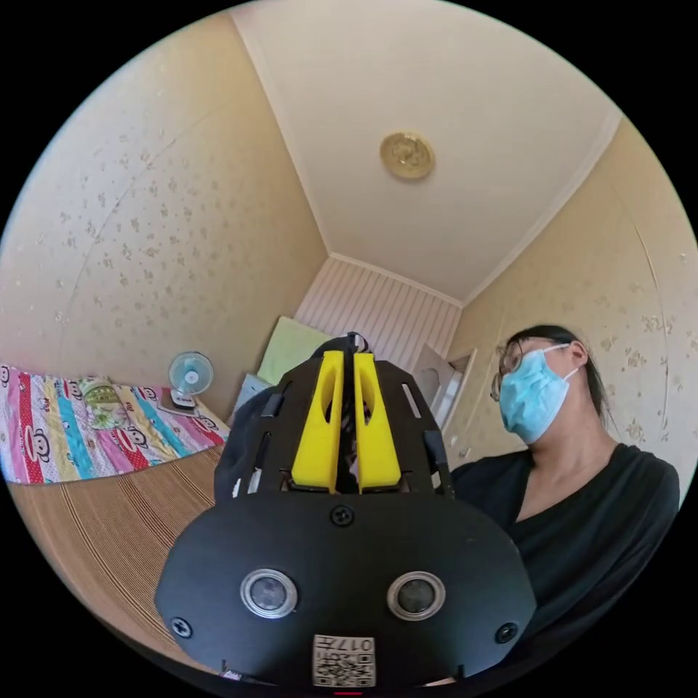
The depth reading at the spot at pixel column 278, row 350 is 2.76 m.
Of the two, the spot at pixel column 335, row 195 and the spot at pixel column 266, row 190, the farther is the spot at pixel column 335, row 195.
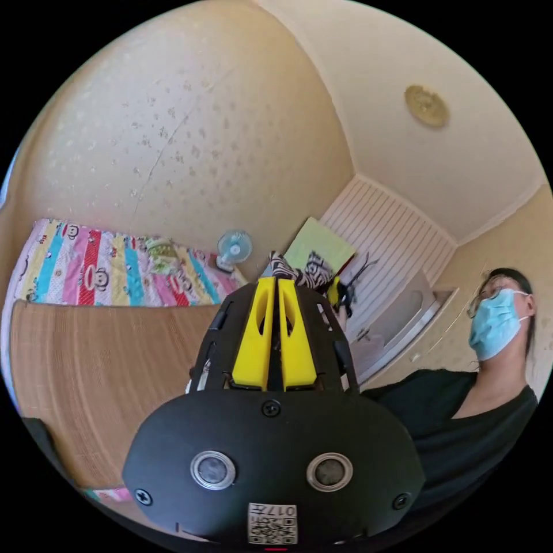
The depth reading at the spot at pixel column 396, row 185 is 2.25 m.
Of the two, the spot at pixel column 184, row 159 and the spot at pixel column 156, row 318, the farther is the spot at pixel column 184, row 159.
